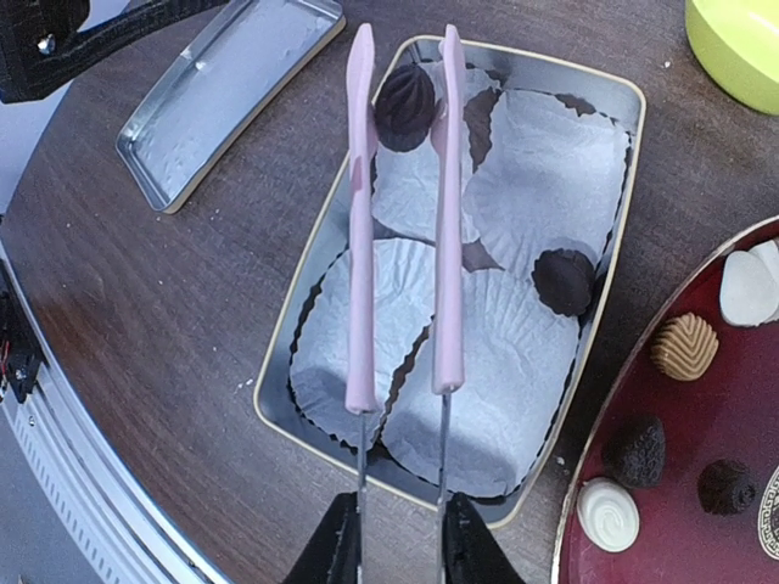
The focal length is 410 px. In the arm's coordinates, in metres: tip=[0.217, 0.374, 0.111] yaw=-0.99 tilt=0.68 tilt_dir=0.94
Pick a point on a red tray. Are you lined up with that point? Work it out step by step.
Red tray: at (723, 414)
Going straight down, the gripper lands at: (457, 448)
Gap right in the picture ≈ 0.133 m
Gap up in the picture ≈ 0.005 m
Picture right, in the arm's axes = (cos(yaw), sin(yaw)) = (cos(-0.99), sin(-0.99)) = (0.549, -0.836)
Picture up, in the arm's axes = (-sin(yaw), cos(yaw)) = (0.836, 0.549)
Move = gap right · picture right + gap up · picture up = 0.133 · (0.549, -0.836) + 0.005 · (0.836, 0.549) = (0.077, -0.108) m
Target = tip + move = (0.217, 0.374) + (0.077, -0.108) = (0.294, 0.266) m
Length of the move = √(0.077² + (-0.108)²) = 0.133 m
Lined up (within 0.02 m)? 0.133 ≥ 0.02, so no
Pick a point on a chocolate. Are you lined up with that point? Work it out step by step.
Chocolate: at (564, 273)
Going straight down, the gripper lands at: (457, 448)
Gap right in the picture ≈ 0.051 m
Gap up in the picture ≈ 0.074 m
Picture right, in the arm's axes = (cos(yaw), sin(yaw)) = (cos(-0.99), sin(-0.99)) = (0.549, -0.836)
Picture up, in the arm's axes = (-sin(yaw), cos(yaw)) = (0.836, 0.549)
Move = gap right · picture right + gap up · picture up = 0.051 · (0.549, -0.836) + 0.074 · (0.836, 0.549) = (0.090, -0.002) m
Target = tip + move = (0.217, 0.374) + (0.090, -0.002) = (0.307, 0.372) m
Length of the move = √(0.090² + (-0.002)²) = 0.090 m
Lined up (within 0.02 m)? 0.090 ≥ 0.02, so no
